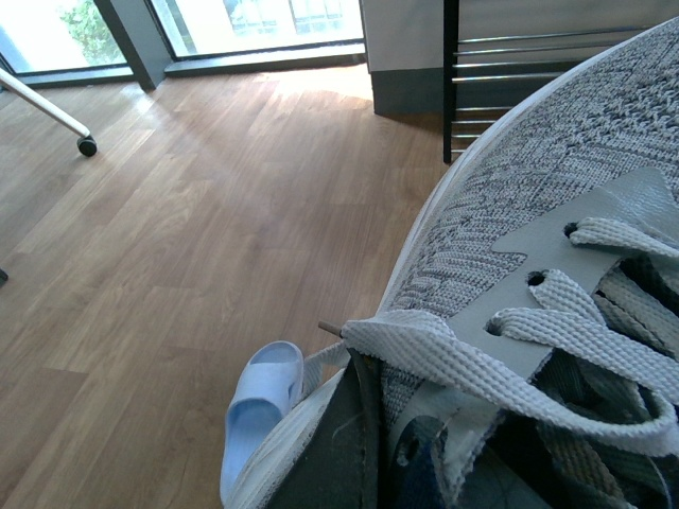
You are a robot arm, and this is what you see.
* **the black caster @ x=88, y=146 camera range (centimeters):** 131
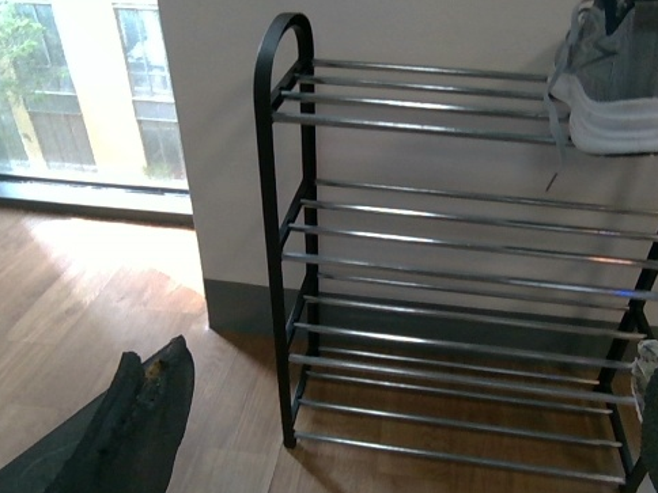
* **the cream building @ x=97, y=59 camera range (centimeters):** 130
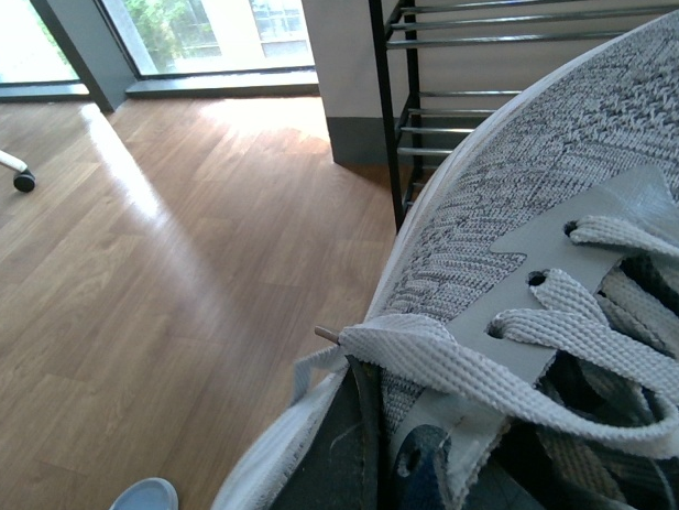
* **the black caster @ x=24, y=181 camera range (centimeters):** 118
